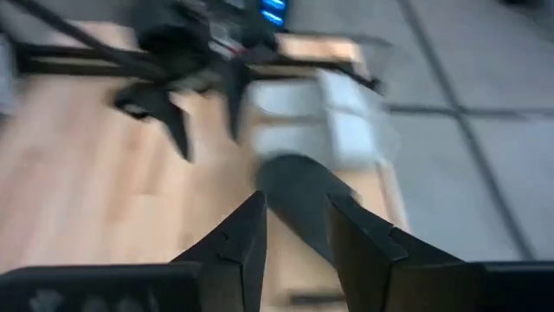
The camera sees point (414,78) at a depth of 81.0 inches.
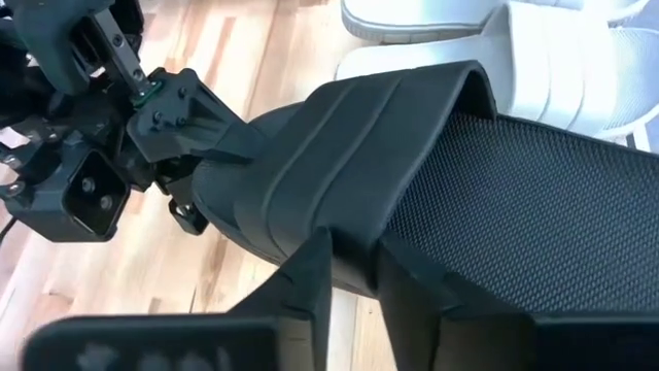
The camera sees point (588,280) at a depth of 4.1 inches.
